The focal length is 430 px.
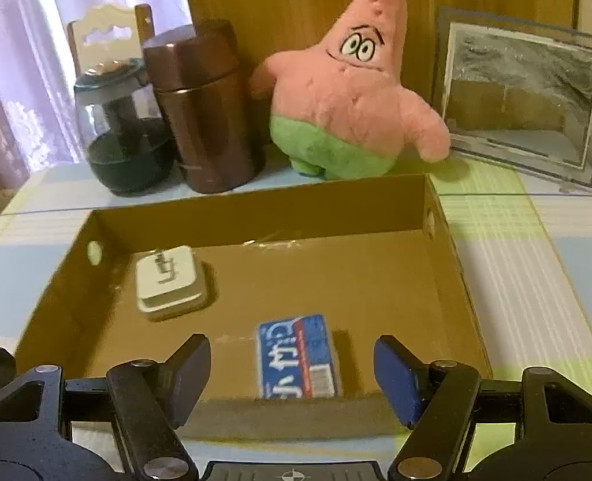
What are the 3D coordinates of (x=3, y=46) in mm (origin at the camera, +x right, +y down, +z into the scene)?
(-1134, -754, 1271)

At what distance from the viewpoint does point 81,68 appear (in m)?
1.188

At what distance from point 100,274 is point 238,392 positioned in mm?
203

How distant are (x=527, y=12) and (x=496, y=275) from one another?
0.345m

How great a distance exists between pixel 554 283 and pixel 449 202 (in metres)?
0.147

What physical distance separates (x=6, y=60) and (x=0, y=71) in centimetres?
5.9

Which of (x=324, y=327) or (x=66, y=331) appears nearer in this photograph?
(x=324, y=327)

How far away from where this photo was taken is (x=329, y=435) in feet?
0.855

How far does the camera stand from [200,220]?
0.415 meters

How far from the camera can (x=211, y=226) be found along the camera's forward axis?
41.8 centimetres

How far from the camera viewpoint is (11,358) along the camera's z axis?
0.154 meters

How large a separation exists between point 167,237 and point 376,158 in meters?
0.231

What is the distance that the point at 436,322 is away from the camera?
12.91 inches

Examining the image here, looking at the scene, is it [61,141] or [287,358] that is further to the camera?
[61,141]

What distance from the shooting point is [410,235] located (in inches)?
16.05

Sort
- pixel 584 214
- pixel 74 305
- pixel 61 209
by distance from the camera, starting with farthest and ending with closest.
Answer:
pixel 61 209 → pixel 584 214 → pixel 74 305

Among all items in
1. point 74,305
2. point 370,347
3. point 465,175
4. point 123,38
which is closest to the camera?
point 370,347

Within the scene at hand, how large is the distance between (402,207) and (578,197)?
22.2cm

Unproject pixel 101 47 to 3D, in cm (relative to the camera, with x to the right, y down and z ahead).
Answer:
(-57.8, -57.6, 110.7)

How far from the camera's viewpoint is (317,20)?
1.552ft

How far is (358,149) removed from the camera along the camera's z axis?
43.4 centimetres

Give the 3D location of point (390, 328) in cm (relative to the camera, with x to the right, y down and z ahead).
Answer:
(7.5, 6.9, 33.1)

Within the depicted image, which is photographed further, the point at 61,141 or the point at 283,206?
the point at 61,141
